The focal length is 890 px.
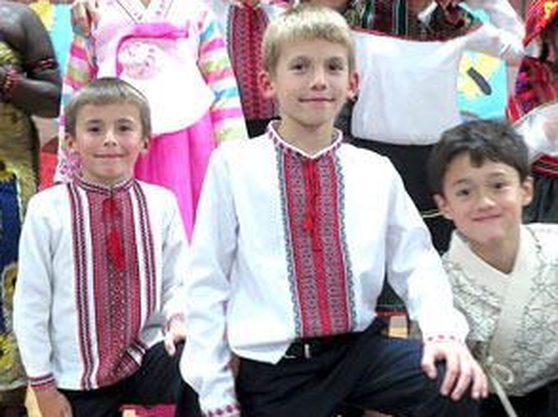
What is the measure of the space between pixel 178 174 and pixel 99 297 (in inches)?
18.0

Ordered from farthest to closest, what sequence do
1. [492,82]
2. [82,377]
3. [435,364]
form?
[492,82], [82,377], [435,364]

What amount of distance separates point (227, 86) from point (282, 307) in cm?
82

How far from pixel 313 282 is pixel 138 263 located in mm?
482

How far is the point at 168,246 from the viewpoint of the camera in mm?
2079

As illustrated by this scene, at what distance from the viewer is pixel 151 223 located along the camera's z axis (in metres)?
2.06

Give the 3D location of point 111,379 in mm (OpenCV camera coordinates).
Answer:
(-371, 379, 1997)

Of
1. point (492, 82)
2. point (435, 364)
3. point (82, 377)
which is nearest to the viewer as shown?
point (435, 364)

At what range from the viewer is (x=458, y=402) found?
64.0 inches

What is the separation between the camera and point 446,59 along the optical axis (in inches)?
97.1

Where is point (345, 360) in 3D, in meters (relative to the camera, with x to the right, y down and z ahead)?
(0.13, 0.30, 1.77)

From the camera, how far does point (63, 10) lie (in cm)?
458

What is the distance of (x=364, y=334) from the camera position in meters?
1.80

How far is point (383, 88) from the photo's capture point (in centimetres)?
245

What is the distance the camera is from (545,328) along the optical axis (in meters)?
1.82

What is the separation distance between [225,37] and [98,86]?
79cm

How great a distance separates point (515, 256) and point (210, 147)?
35.0 inches

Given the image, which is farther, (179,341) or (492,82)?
(492,82)

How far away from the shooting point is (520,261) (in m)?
1.84

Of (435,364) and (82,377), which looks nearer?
(435,364)

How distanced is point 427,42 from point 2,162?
1.19 metres

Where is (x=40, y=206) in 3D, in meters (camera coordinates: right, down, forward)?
(-0.54, 0.00, 2.02)

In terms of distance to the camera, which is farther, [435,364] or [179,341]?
[179,341]
